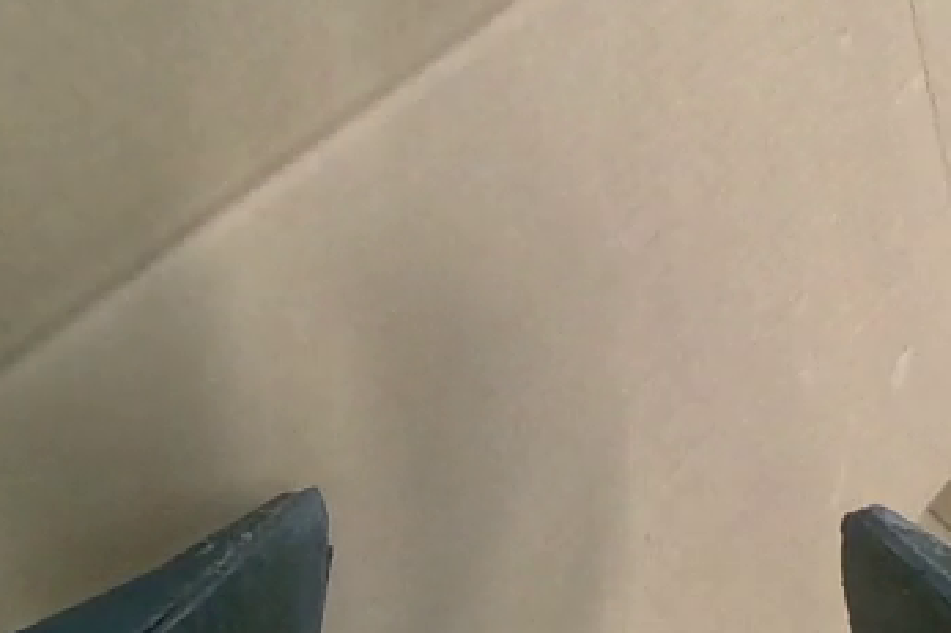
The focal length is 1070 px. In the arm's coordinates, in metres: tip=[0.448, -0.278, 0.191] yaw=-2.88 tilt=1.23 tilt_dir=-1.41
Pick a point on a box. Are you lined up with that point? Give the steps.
Box: pixel (579, 146)
Spot straight below the gripper: (526, 573)
Offset right in the picture ≈ -0.004 m
Offset up in the picture ≈ 0.059 m
Picture right, in the arm's axes = (cos(yaw), sin(yaw)) = (cos(-2.88), sin(-2.88)) = (-0.966, -0.259)
Picture up, in the arm's axes = (-sin(yaw), cos(yaw)) = (0.259, -0.966)
Move = offset right · picture right + offset up · picture up = -0.004 · (-0.966, -0.259) + 0.059 · (0.259, -0.966) = (0.019, -0.056) m
New position = tip + move = (0.448, -0.278) + (0.019, -0.056) = (0.467, -0.334) m
Length of the move = √(0.019² + (-0.056)²) = 0.059 m
Lined up (within 0.02 m)? 0.059 ≥ 0.02, so no
